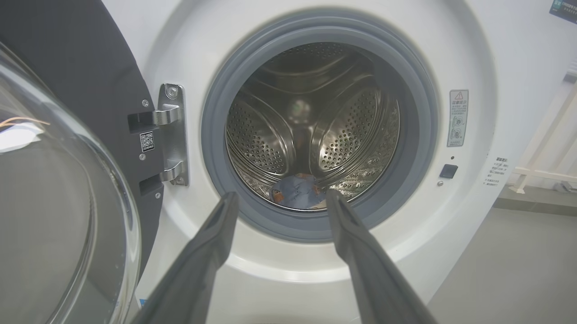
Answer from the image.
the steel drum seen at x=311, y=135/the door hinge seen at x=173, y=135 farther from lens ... The steel drum.
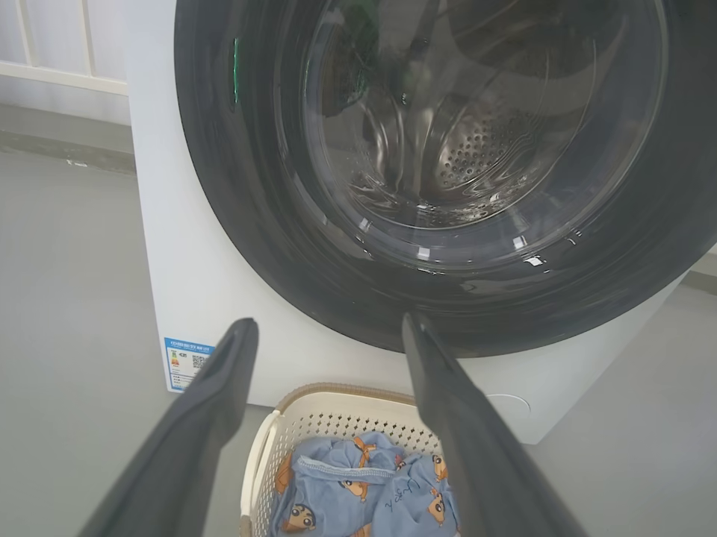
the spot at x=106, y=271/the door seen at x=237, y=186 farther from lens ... The spot at x=106, y=271.
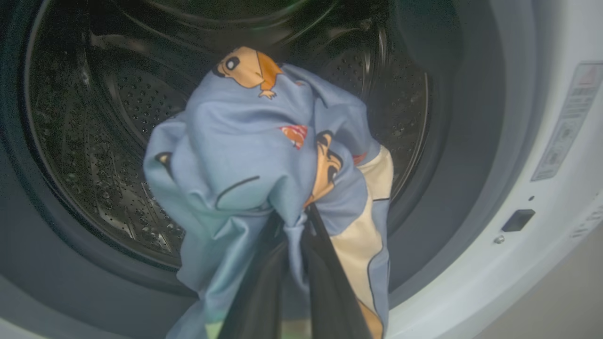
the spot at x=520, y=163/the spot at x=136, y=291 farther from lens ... The spot at x=136, y=291.
